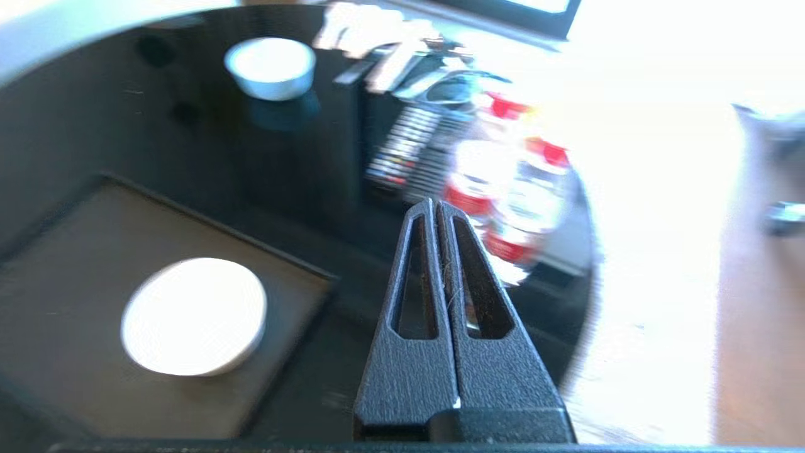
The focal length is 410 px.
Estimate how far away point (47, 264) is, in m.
0.48
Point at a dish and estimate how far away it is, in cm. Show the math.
Position in the image: (194, 314)
Opposite edges: (192, 375), (195, 258)
Span in the image = sqrt((195 - 192)**2 + (375 - 258)**2) = 117 px
True span ~ 12.4 cm
Distance = focal length * true span / span in the image = 410 * 12.4 / 117 = 43.5 cm
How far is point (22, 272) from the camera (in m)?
0.47
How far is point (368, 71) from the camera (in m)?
0.74
